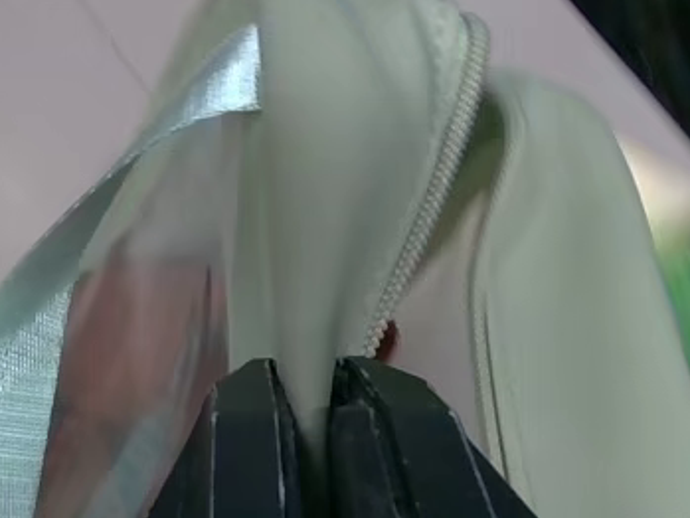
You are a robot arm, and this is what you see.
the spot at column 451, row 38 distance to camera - 123mm.
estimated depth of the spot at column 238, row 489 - 66mm.
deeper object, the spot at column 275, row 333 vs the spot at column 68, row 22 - The spot at column 68, row 22.
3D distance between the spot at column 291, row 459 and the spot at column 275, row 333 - 22mm.
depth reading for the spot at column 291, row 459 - 72mm.
